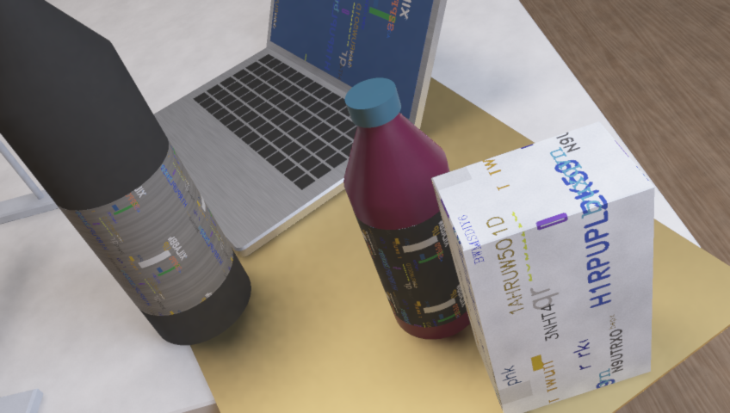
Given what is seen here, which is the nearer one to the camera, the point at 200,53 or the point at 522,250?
the point at 522,250

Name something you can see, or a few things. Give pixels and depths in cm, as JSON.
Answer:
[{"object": "laptop", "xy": [295, 111], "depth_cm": 73.4}, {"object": "box", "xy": [554, 265], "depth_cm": 34.3}, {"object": "bottle", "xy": [402, 212], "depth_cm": 40.2}]

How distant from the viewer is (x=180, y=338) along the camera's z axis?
541mm

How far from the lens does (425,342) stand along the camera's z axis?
0.487m

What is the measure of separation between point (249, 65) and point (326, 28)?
0.137 metres

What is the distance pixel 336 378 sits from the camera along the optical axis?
48.5cm

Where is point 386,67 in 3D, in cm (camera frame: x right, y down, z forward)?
(2.1, -13.8, 67.3)

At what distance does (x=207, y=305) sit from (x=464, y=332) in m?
0.198

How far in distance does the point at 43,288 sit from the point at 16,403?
0.143 m

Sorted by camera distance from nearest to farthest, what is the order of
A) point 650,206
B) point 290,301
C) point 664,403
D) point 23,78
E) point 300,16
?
point 650,206, point 23,78, point 290,301, point 300,16, point 664,403

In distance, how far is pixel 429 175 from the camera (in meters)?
0.400

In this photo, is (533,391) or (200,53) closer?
(533,391)

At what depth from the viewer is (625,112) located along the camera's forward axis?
75.83 inches

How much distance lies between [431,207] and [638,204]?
122mm

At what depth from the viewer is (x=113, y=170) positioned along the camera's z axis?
0.433m

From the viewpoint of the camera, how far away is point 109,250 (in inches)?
18.63

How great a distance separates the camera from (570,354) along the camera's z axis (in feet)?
1.301

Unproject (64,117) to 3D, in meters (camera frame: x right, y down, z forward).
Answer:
(-0.178, -0.053, 0.401)
